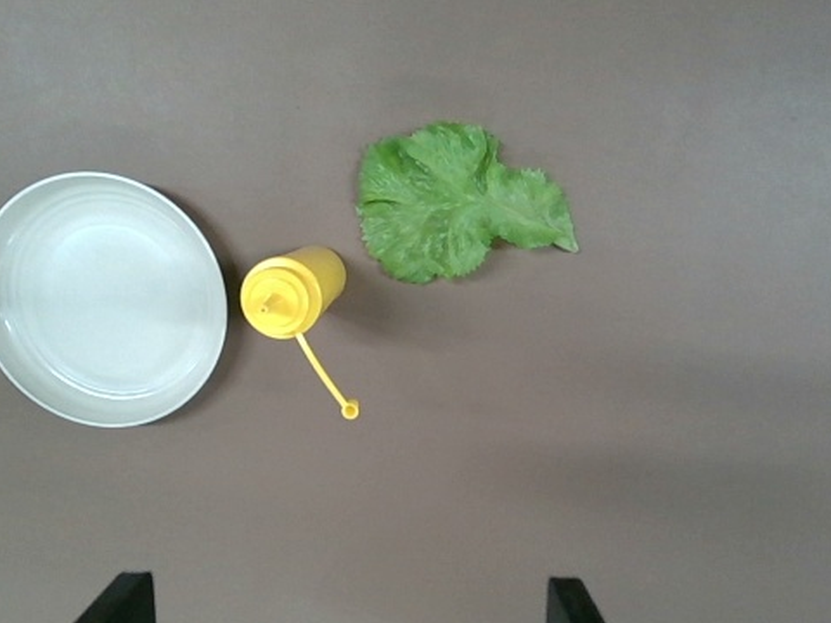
**Suppose the image is mirrored so that its left and right trade places. Is the yellow squeeze bottle at (289, 289) then on the right or left side?**
right

**After rotating the picture half a turn, is the yellow squeeze bottle at (289, 289) on the right or left of the green lettuce leaf?**
right

